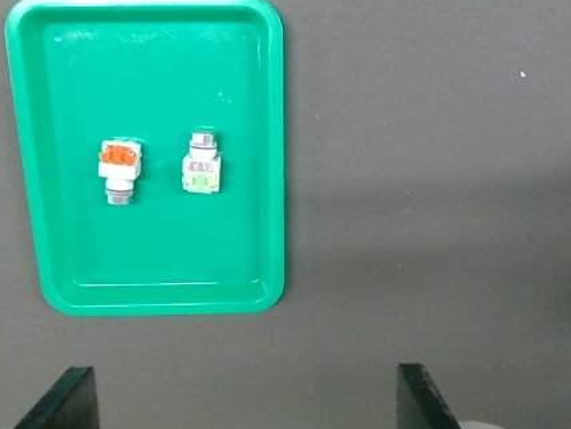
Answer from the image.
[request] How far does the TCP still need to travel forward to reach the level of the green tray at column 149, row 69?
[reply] Roughly 0.38 metres ahead of the tips.
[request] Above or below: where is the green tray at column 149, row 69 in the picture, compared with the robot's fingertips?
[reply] In the picture, the green tray at column 149, row 69 is above the robot's fingertips.
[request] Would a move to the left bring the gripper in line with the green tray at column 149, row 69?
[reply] Yes.
